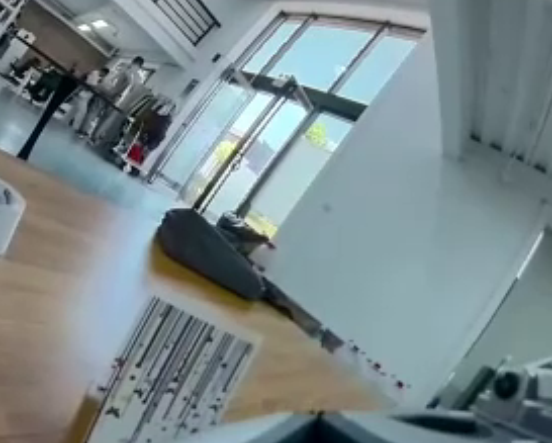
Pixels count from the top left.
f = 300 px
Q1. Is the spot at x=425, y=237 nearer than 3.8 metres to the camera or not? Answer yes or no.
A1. Yes

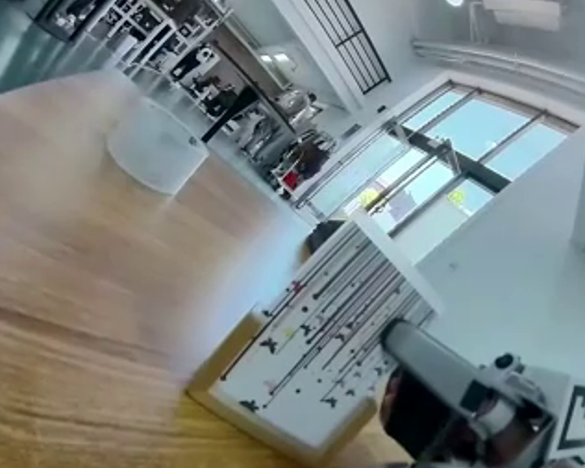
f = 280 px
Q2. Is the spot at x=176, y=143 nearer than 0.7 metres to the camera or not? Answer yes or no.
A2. Yes

